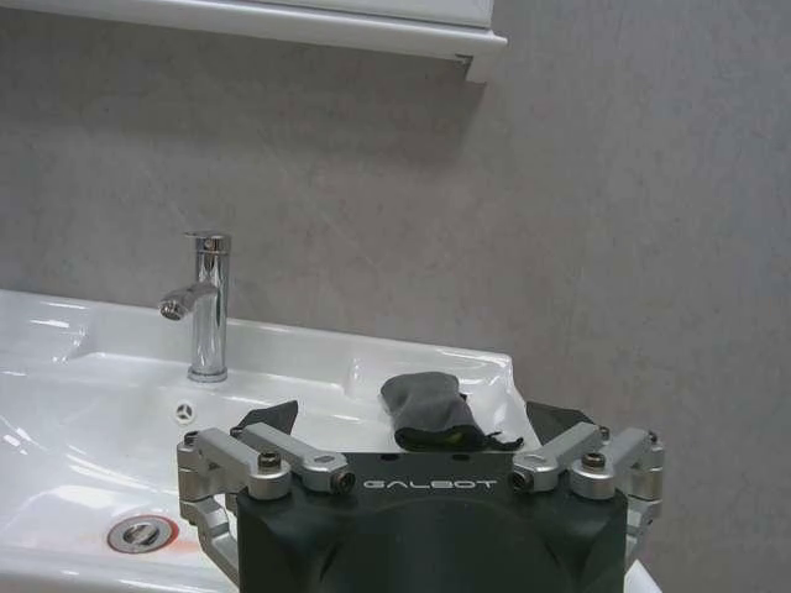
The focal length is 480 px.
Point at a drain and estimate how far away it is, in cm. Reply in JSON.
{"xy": [141, 534], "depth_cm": 49.4}
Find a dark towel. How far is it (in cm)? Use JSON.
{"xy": [427, 407], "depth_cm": 50.2}
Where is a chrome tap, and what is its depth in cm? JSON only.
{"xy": [204, 299], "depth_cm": 58.5}
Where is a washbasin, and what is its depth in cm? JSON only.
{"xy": [100, 400], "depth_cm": 56.9}
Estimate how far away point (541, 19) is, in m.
0.612
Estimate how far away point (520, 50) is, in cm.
61.9
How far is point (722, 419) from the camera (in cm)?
67.2
